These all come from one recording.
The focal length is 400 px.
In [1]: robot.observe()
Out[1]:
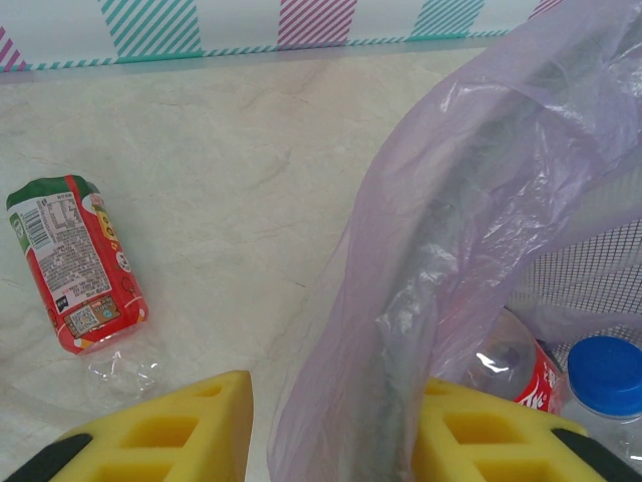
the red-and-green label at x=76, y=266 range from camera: 0.265 m.
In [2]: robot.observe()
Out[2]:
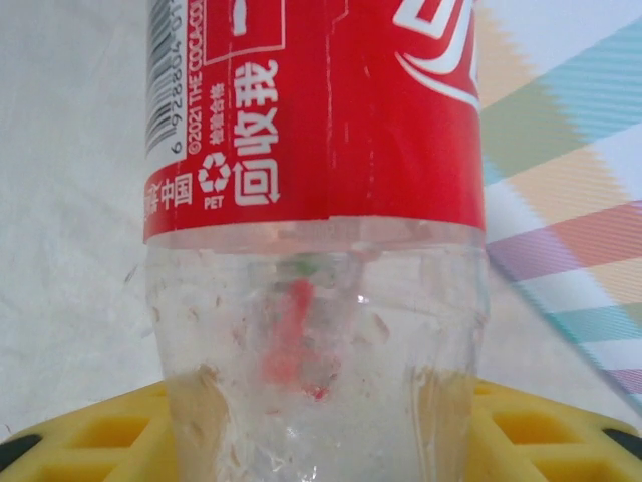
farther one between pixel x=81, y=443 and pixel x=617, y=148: Pixel x=617, y=148.
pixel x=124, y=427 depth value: 0.070 m.
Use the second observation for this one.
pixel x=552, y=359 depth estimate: 0.548 m.
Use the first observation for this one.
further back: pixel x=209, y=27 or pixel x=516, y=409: Pixel x=209, y=27.
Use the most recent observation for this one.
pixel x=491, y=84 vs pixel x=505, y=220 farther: Pixel x=505, y=220.
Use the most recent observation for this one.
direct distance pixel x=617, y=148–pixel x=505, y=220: 0.146 m.
